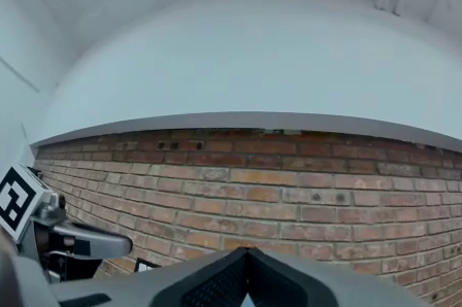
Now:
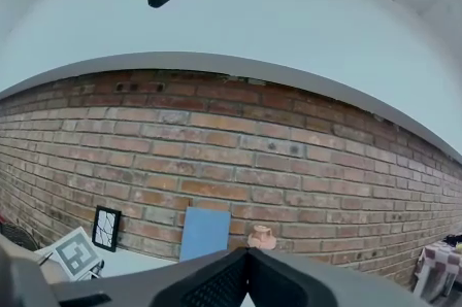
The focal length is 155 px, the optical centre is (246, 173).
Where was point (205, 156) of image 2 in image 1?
[247, 212]
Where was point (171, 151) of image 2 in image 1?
[213, 208]
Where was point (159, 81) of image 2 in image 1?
[198, 140]
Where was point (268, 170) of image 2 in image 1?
[315, 223]
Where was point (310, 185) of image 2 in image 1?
[362, 235]
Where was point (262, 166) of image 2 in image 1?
[308, 219]
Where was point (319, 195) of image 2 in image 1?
[372, 244]
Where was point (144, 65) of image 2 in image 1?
[183, 125]
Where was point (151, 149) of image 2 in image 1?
[192, 206]
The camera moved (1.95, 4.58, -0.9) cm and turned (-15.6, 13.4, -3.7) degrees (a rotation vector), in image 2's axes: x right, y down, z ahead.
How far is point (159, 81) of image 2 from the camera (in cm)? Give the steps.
In image 1: (198, 140)
Lens distortion: too large to triangulate
Depth by eye ~ 51.2 cm
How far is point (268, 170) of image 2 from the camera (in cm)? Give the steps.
In image 1: (315, 223)
Lens distortion: too large to triangulate
Depth by eye ~ 54.1 cm
